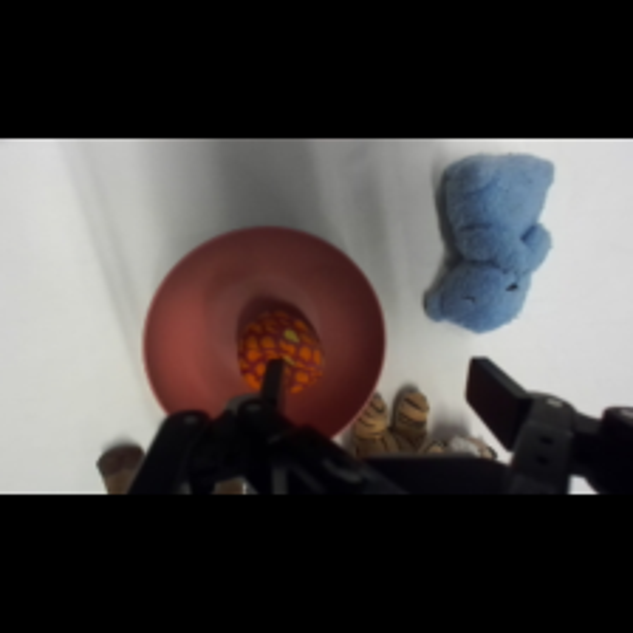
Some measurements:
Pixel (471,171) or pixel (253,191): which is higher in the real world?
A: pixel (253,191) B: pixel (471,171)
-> B: pixel (471,171)
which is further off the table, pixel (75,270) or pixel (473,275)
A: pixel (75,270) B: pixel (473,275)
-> B: pixel (473,275)
